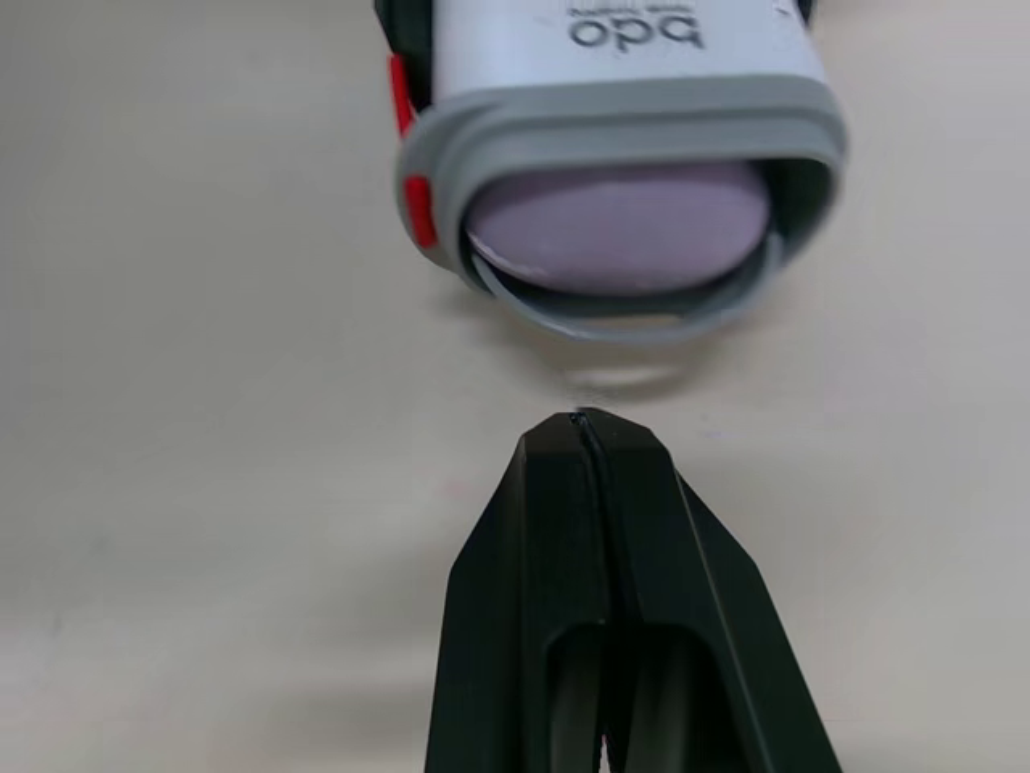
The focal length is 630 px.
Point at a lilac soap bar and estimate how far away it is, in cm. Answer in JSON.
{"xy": [618, 226], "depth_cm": 9.8}
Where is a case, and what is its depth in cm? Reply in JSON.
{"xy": [618, 66], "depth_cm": 9.4}
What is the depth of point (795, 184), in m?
0.11
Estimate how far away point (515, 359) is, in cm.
13.0
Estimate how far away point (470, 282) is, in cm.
11.0
